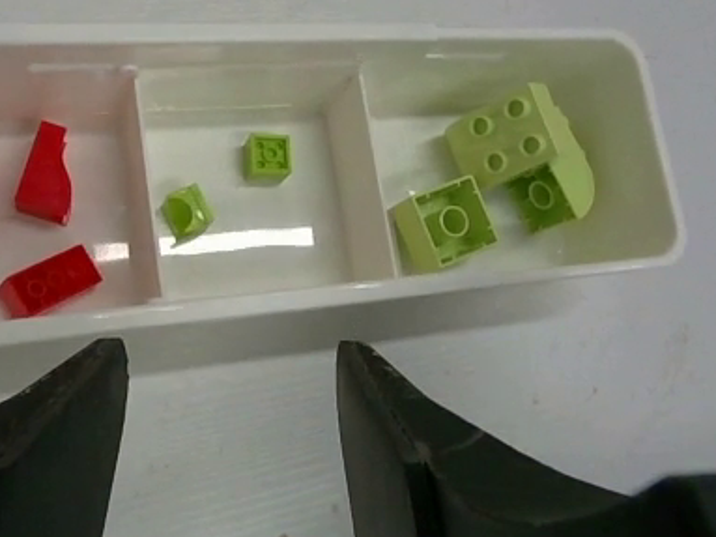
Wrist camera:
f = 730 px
Question: Interpolating halfway from the green brick at pixel <442, 223> toward the red lego at pixel <55, 279>, is the new point to the right or left of where you started?
Answer: Left

Question: Would you advise leaving a bigger empty area for the white tray at pixel <159, 105> than for the red lego at pixel <55, 279> on a desk?
Answer: Yes

Question: Suppose the image is cut down the middle and the two halves trade places. Would the part of the white tray at pixel <159, 105> then sit in the left-hand half?
Answer: No

Question: Seen from in front of a backlit sign showing this photo, does the green brick at pixel <442, 223> appear to the right or left of the red lego at pixel <55, 279>?
Answer: Right

